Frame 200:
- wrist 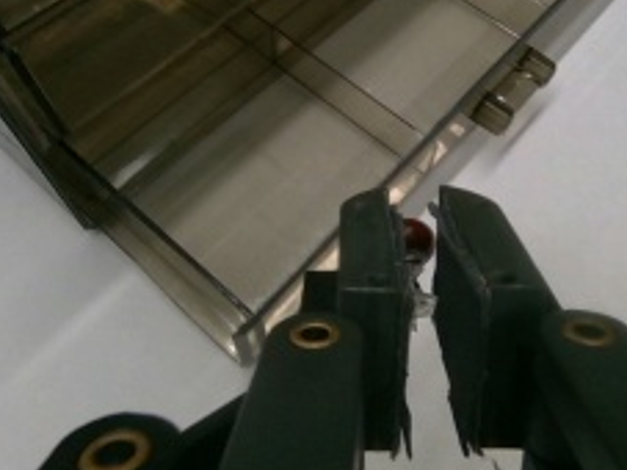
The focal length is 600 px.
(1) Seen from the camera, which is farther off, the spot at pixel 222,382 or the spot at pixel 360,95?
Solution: The spot at pixel 360,95.
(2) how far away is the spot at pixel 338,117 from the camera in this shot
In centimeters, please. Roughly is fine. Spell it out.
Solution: Twenty centimetres.
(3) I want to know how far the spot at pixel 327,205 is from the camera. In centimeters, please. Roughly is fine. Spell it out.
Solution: Eighteen centimetres.
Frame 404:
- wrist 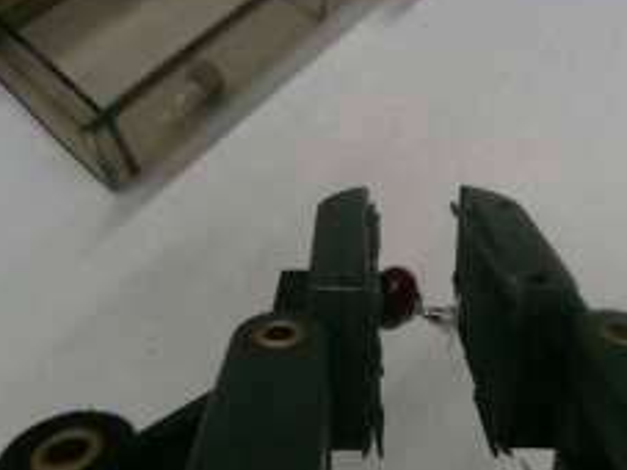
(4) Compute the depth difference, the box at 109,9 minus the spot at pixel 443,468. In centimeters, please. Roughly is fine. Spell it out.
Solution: Five centimetres.
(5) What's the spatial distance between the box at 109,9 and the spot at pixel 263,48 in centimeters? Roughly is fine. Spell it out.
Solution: Five centimetres.
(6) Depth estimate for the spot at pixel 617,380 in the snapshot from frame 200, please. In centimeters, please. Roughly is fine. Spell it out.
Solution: Six centimetres.
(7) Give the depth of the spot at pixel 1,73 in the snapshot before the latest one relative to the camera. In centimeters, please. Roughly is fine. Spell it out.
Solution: Twelve centimetres.
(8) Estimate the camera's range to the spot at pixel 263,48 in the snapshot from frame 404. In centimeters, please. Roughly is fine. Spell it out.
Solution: Sixteen centimetres.
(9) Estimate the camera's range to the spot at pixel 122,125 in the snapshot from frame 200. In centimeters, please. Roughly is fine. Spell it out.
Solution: Sixteen centimetres.
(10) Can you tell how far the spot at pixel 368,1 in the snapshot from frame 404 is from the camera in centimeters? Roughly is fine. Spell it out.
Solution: Eighteen centimetres.
